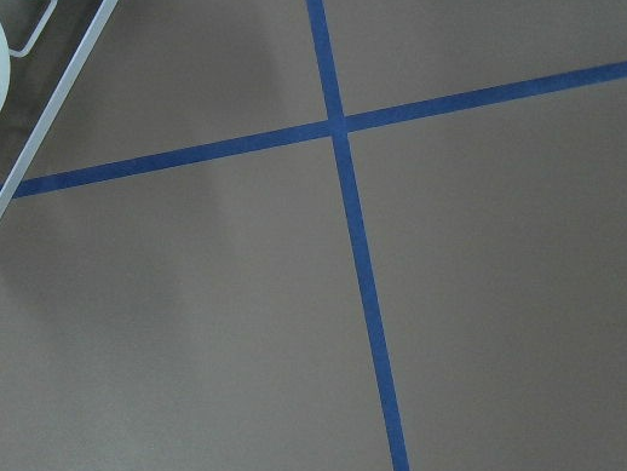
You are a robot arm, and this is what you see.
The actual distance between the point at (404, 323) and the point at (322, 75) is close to 16 cm.
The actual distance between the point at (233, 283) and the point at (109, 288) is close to 8 cm.
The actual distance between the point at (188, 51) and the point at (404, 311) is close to 21 cm.
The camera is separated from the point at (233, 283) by 35 cm.
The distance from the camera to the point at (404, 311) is 35 cm.
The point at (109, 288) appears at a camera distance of 35 cm.
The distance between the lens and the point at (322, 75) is 34 cm.
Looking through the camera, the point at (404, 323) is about 35 cm away.
